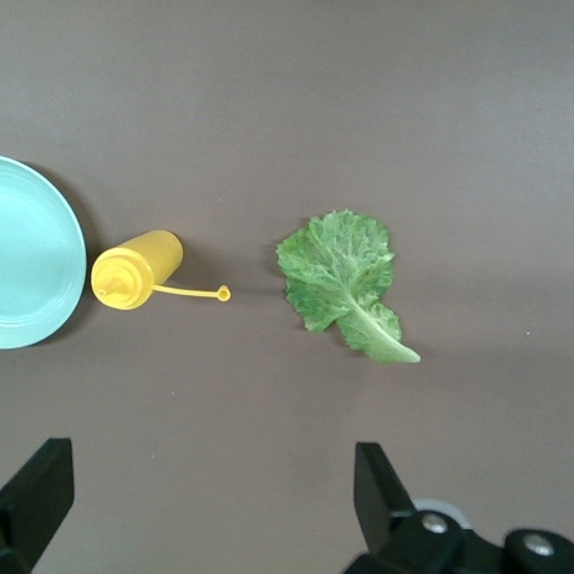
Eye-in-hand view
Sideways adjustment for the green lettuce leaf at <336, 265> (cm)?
right 9.9 centimeters
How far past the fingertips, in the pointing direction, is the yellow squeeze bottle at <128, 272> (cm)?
approximately 19.3 centimeters
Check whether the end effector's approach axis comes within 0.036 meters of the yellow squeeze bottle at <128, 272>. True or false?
false
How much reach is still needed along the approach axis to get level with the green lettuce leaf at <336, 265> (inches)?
approximately 12.4 inches
